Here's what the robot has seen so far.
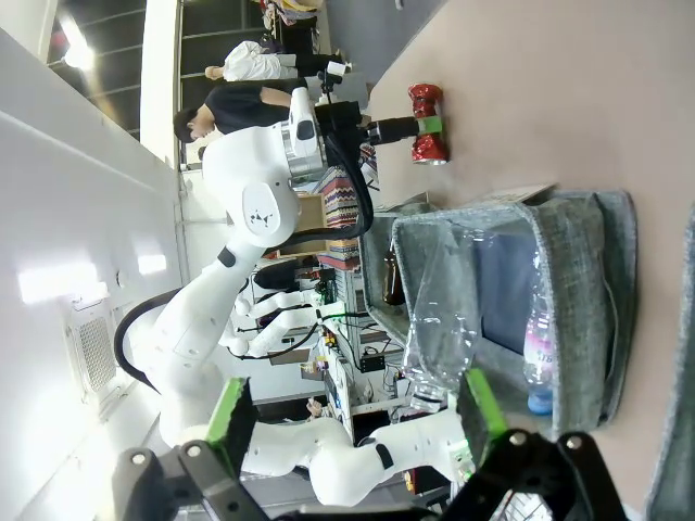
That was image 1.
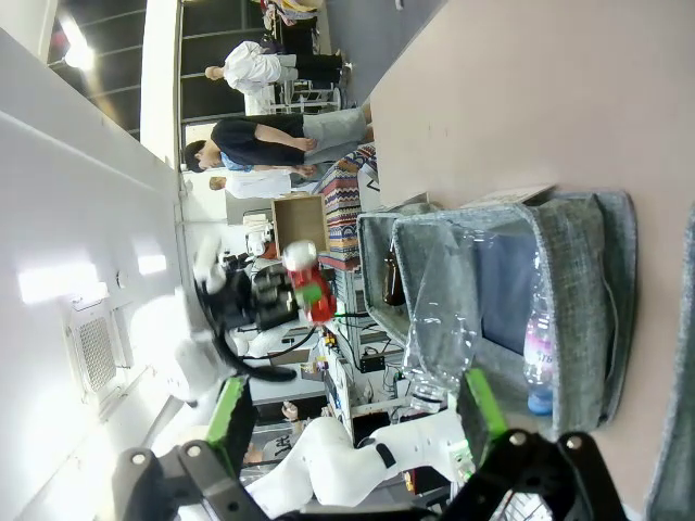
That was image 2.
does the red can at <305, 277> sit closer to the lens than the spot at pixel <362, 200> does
yes
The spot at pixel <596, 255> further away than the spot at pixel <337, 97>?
no
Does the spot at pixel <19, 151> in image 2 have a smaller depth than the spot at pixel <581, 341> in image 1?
no
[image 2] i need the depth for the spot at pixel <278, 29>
475 centimetres
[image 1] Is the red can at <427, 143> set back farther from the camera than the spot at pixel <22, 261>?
no
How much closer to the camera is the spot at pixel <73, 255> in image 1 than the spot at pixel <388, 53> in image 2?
42 centimetres
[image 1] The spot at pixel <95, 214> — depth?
282 centimetres
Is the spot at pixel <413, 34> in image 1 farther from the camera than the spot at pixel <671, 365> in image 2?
yes
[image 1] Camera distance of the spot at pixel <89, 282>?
262 centimetres
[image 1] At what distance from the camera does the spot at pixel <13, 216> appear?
168 centimetres
